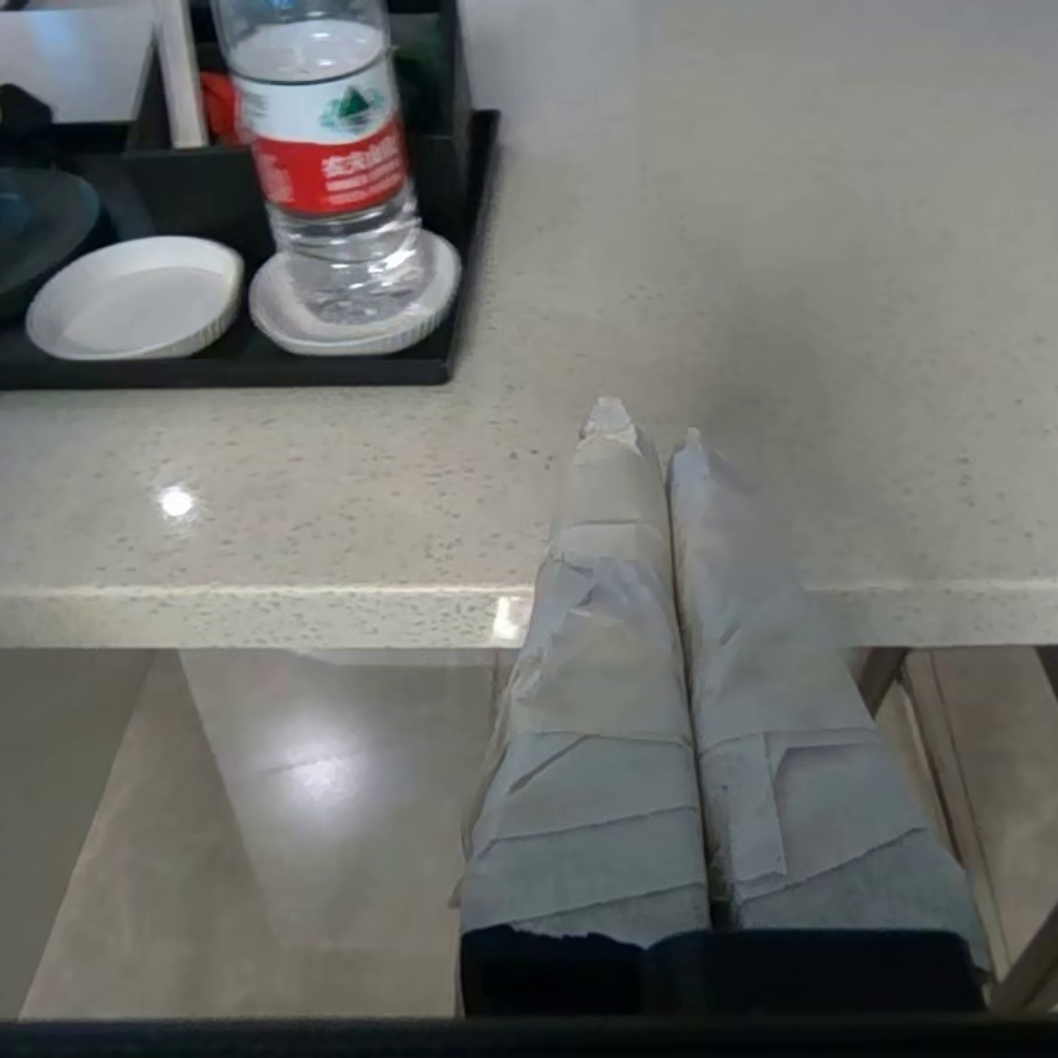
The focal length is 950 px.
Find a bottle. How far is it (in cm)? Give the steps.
Position in the image: (304, 46)
Edges: (259, 169), (402, 142)
Size in pixels = √((402 - 259)² + (169 - 142)²) = 146 px
Actual size ≈ 6.2 cm
Depth = focal length · actual size / size in pixels = 950 · 6.2 / 146 = 40.3 cm
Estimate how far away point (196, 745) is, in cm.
138.3
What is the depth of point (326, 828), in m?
1.287
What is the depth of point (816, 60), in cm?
64.5
